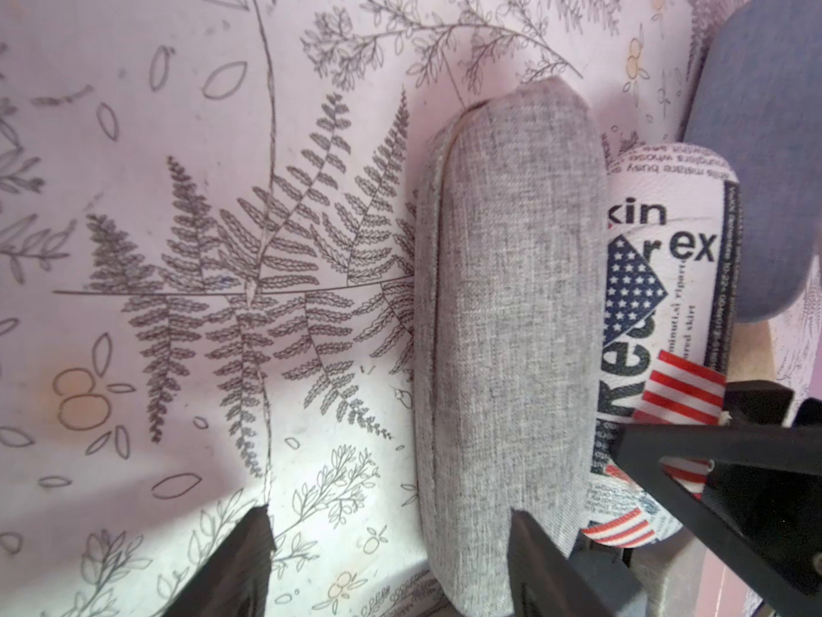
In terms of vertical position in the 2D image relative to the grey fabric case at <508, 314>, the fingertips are further down.
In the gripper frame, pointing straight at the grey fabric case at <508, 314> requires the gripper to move up.
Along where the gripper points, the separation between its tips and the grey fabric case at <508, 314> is 4 cm.
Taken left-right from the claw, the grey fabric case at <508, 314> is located 3 cm to the right.
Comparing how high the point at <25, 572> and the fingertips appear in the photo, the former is lower.
